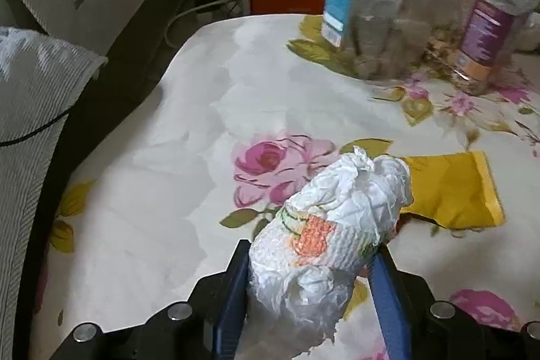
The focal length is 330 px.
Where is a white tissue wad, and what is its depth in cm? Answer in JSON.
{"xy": [307, 259], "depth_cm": 9.4}
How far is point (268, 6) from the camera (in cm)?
78.0
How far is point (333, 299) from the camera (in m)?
0.092
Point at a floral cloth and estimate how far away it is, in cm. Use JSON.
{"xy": [242, 119], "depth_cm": 30.1}
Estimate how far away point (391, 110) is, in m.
0.313
